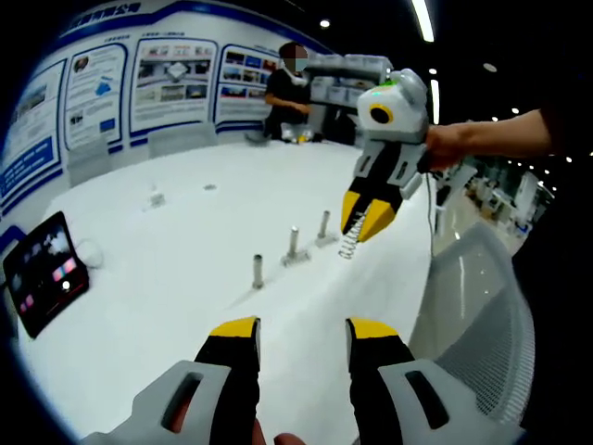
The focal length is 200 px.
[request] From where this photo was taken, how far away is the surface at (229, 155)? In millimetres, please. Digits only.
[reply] 871
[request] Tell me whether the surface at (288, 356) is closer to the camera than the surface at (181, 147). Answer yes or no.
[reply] yes
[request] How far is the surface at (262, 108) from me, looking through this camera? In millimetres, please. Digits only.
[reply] 2398
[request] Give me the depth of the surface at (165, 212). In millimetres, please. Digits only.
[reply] 394
